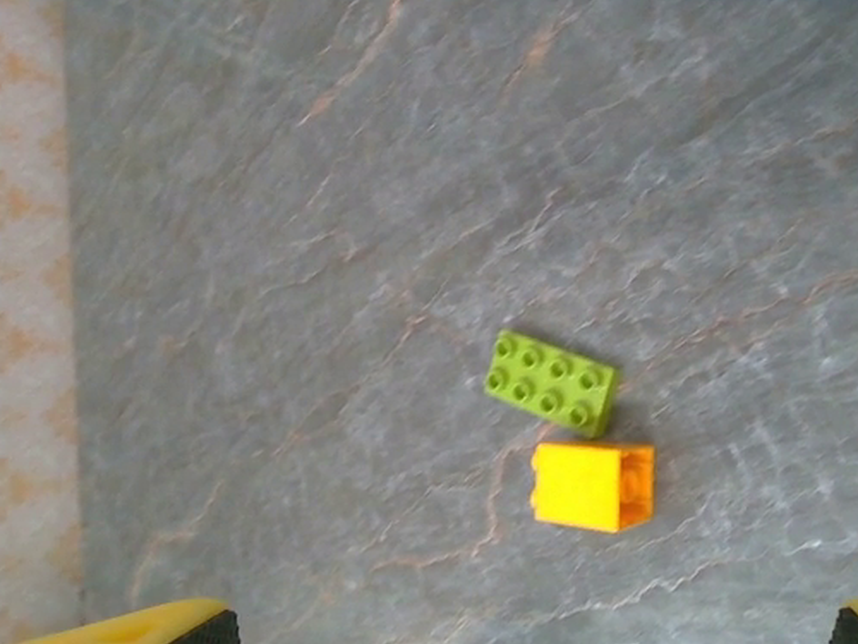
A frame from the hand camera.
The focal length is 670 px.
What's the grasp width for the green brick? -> 31 mm
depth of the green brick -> 306 mm
